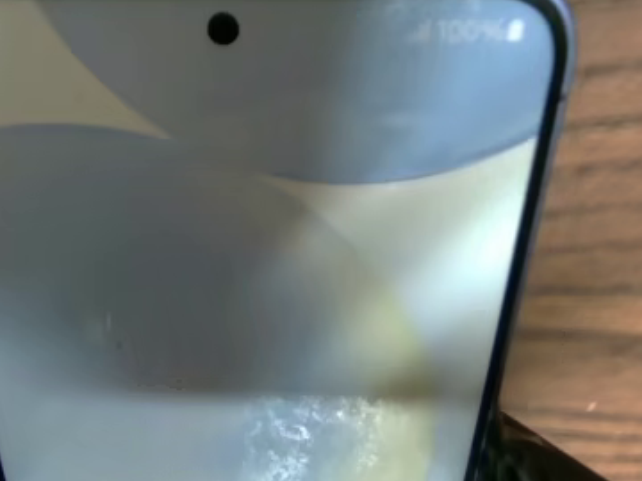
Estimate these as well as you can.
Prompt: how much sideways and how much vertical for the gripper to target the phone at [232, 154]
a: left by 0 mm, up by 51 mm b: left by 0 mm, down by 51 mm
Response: a: left by 0 mm, up by 51 mm

